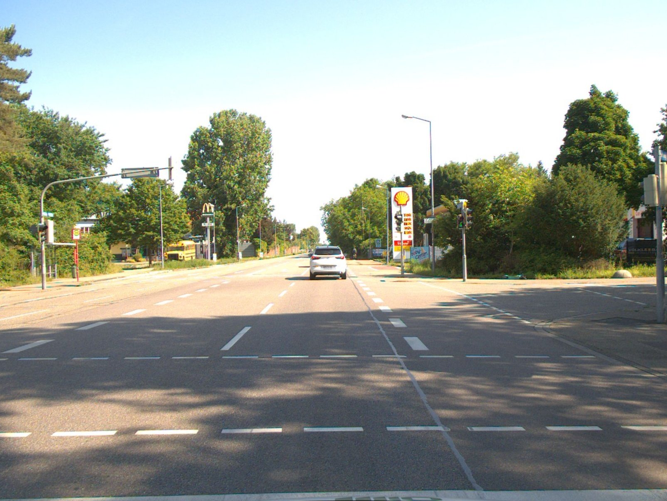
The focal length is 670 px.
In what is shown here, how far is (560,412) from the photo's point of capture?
256 inches

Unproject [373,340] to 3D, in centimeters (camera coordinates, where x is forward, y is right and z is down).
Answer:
(1137, 67, 146)

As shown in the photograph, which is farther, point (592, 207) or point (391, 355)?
point (592, 207)

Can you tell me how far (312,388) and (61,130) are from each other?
60.0m

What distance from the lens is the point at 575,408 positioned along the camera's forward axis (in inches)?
261

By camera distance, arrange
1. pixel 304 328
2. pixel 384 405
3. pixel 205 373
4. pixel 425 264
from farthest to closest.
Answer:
1. pixel 425 264
2. pixel 304 328
3. pixel 205 373
4. pixel 384 405

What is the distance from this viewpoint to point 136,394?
7.45 m

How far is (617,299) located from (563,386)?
1219cm

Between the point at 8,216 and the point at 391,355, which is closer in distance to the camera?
the point at 391,355

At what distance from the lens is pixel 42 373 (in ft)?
28.6

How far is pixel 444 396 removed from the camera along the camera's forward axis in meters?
7.14

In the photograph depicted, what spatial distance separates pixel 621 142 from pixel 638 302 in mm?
21697

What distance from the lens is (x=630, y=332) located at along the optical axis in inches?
490

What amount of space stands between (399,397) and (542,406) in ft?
4.79

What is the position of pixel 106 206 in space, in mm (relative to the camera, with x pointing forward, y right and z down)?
(76636, -25627, -4774)

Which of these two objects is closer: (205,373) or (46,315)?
(205,373)

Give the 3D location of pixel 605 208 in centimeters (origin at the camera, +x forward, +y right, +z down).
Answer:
(3140, 1283, -188)

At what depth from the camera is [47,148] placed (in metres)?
63.6

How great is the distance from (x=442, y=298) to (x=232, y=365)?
1162cm

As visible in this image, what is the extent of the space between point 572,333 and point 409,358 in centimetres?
437

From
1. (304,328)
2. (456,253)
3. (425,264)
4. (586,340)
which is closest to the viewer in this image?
(586,340)

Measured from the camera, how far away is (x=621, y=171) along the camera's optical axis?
3613 centimetres

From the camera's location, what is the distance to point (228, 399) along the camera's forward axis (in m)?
7.09
